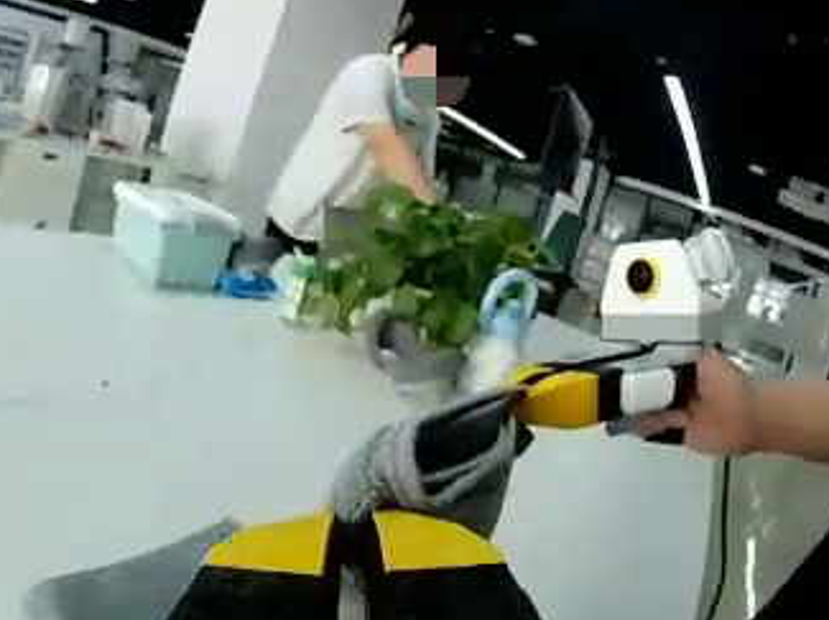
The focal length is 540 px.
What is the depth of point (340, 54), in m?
3.685
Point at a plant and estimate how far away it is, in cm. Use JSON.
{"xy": [422, 256], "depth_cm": 82.3}
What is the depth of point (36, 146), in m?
2.240
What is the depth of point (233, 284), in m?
0.952
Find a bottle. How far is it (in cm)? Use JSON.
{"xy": [493, 348], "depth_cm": 81.4}
